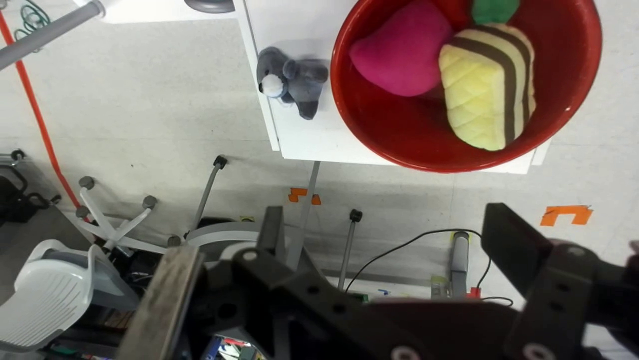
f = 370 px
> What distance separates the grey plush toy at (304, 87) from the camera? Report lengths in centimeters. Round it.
29 cm.
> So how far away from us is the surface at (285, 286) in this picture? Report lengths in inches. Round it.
4 in.
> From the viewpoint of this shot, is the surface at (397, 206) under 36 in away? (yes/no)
No.
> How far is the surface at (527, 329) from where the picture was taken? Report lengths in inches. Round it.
3 in.
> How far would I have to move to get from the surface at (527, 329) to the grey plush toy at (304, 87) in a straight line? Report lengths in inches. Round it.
10 in.
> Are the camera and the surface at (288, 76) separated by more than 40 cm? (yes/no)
No.
